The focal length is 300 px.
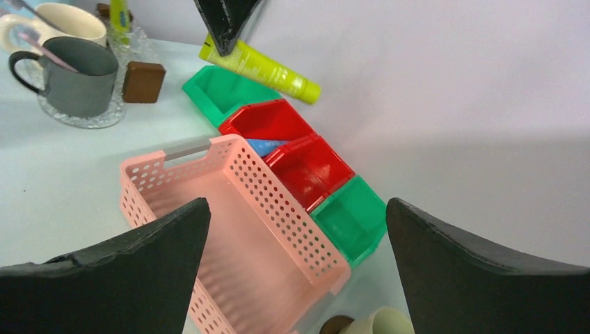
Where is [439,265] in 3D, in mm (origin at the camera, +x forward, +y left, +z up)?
(94, -45, -31)

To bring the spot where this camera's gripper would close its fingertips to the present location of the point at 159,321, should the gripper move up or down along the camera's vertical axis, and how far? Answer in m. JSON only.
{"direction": "down", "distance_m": 0.033}

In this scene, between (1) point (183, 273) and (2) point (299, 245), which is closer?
(1) point (183, 273)

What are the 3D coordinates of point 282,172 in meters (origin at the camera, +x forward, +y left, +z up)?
(0.635, 0.032, -0.008)

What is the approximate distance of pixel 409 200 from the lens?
689 mm

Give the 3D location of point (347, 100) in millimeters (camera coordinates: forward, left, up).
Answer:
(746, -125, 169)

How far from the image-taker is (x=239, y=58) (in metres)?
0.342

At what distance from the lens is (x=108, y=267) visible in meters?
0.071

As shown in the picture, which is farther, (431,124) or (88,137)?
(431,124)

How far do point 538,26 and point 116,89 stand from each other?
739 millimetres

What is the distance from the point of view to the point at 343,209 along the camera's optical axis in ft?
2.192

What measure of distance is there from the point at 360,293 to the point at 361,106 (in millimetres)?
421

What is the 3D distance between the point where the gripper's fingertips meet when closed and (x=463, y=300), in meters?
0.085

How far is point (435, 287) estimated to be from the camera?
0.097 meters

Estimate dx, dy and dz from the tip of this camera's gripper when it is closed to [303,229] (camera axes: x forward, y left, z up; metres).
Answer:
(0.335, -0.011, -0.081)

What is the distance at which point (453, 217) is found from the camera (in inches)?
24.87

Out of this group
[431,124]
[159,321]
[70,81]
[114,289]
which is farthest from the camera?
[431,124]

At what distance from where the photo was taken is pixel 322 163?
0.676m

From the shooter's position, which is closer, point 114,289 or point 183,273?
point 114,289

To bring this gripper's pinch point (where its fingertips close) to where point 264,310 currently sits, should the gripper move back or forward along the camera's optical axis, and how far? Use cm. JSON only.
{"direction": "forward", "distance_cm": 27.3}

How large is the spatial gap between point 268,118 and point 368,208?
299mm

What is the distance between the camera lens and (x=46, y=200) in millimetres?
369

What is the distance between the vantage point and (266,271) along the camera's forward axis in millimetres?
467

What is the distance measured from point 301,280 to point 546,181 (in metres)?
0.463

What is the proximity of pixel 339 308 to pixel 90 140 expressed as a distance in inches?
18.73

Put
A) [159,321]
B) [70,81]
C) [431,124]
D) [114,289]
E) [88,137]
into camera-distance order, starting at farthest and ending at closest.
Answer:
[431,124] > [88,137] > [70,81] > [159,321] > [114,289]

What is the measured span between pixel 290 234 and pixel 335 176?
21.1 cm
